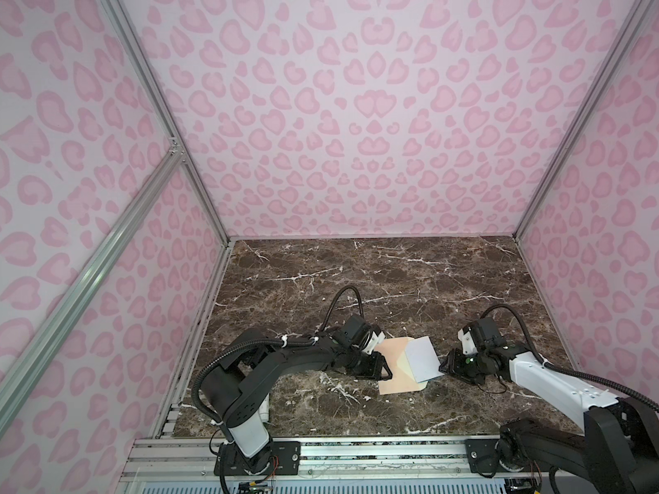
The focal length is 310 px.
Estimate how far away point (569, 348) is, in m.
0.975
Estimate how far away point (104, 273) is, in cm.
64.8
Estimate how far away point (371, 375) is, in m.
0.763
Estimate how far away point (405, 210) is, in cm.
117.9
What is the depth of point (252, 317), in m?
1.010
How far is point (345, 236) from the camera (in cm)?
124.9
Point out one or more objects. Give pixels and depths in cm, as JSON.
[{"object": "aluminium frame diagonal bar", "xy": [137, 206], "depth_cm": 75.6}]
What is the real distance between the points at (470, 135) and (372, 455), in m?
0.953
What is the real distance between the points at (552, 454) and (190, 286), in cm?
107.7
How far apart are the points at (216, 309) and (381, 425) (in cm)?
64.0
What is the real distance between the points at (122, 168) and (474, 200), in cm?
108.6
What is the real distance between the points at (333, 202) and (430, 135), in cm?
40.1
